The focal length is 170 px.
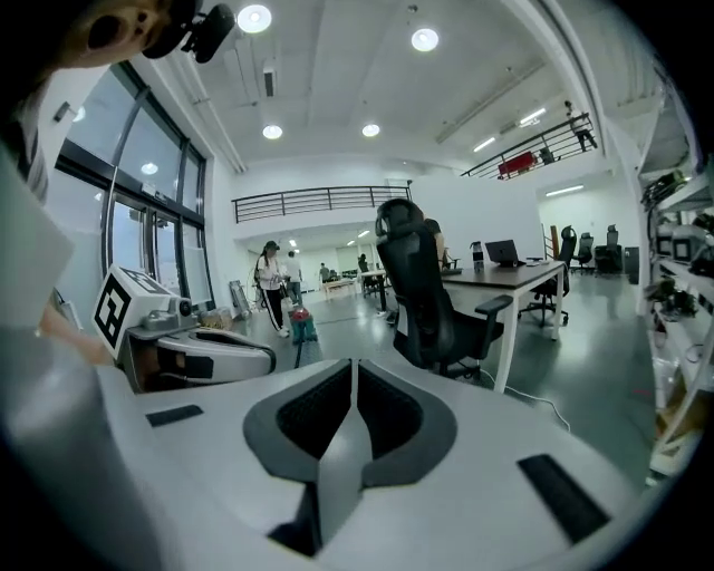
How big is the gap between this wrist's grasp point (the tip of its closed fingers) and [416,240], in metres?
0.60

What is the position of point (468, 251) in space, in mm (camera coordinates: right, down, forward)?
(3230, -792, 4154)

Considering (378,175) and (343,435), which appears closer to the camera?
(343,435)

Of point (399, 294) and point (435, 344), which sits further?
point (399, 294)

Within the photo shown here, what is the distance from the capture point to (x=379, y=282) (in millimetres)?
3282

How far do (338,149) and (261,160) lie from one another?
8.805 feet

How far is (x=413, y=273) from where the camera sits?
2.298 feet

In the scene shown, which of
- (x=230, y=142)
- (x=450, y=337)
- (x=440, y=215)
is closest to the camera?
(x=450, y=337)

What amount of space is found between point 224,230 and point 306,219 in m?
2.51

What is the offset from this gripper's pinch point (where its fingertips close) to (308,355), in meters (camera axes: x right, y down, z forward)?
(-0.517, 0.854, 1.798)

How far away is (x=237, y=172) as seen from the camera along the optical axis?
4.59 m

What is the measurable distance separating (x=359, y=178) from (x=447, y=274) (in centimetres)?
574.4

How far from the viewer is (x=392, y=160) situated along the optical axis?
5.89 metres

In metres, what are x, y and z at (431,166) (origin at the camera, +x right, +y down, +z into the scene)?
(3.640, -5.214, 6.533)

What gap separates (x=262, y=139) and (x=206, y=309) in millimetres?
5375

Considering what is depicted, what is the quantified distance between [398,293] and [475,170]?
7454 millimetres

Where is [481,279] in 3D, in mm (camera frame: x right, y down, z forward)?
(815, -3, 916)

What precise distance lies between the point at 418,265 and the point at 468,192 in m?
4.75

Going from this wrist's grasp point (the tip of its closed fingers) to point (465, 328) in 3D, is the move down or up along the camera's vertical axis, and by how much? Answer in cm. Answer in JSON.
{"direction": "down", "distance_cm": 20.4}

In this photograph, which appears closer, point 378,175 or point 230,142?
point 230,142

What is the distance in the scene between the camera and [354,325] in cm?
273.9

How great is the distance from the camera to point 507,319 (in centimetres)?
69.1

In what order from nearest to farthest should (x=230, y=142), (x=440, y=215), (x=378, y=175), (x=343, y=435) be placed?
(x=343, y=435), (x=230, y=142), (x=440, y=215), (x=378, y=175)

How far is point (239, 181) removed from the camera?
4652 mm

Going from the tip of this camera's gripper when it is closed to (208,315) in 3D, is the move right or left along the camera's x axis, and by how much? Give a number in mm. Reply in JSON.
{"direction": "left", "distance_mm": 3005}

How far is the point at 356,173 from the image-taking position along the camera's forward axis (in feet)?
18.57

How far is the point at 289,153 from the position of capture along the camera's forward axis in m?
4.73
